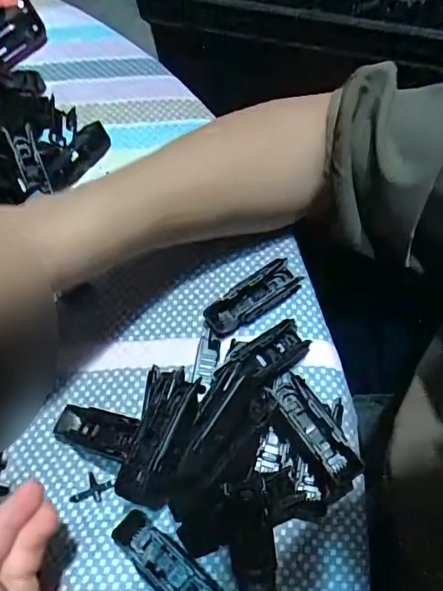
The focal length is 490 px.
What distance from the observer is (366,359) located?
443mm

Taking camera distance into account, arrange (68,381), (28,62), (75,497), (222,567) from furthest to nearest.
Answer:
(28,62) > (68,381) > (75,497) > (222,567)

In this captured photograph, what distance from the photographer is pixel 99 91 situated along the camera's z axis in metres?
0.43

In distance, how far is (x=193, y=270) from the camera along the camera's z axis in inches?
13.18

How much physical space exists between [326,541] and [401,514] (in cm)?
7.9

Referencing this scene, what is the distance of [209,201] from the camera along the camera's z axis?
1.021 feet

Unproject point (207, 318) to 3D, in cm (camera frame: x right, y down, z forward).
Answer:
(-0.8, 1.5, 30.8)

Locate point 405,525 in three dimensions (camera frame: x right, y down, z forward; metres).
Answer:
(0.118, 0.147, 0.290)

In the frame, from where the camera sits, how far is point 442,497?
0.912ft

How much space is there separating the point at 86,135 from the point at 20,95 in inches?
2.59

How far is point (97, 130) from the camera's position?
1.275ft

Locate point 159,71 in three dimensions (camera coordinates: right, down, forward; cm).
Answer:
(-5.1, -18.8, 44.2)

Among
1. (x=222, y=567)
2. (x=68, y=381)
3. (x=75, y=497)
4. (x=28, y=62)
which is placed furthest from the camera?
(x=28, y=62)

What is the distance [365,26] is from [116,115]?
0.50 m

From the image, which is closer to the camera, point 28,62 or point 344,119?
point 344,119

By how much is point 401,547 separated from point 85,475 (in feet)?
0.66

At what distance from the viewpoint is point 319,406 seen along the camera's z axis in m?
0.26

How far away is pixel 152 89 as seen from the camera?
0.43 m

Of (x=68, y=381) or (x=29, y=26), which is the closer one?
(x=68, y=381)

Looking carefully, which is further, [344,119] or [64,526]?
[344,119]

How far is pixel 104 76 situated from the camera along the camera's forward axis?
1.468 feet

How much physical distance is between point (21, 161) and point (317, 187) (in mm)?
209

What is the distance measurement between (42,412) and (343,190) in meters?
0.23
